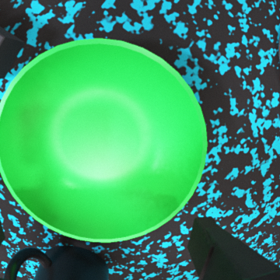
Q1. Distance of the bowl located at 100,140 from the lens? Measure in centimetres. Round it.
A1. Relative to the camera, the bowl located at 100,140 sits at a depth of 15 centimetres.

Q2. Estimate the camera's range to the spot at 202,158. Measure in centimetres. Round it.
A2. In camera coordinates, the spot at 202,158 has a depth of 13 centimetres.

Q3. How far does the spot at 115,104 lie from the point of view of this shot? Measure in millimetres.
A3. Seen from the camera, the spot at 115,104 lies at a depth of 146 millimetres.

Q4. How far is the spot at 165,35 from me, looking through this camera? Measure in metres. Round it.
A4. Measured from the camera, the spot at 165,35 is 0.14 metres away.

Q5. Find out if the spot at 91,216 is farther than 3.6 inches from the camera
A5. yes

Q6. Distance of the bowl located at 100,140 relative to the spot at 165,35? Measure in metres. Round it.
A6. The bowl located at 100,140 lies at a distance from the spot at 165,35 of about 0.09 metres.

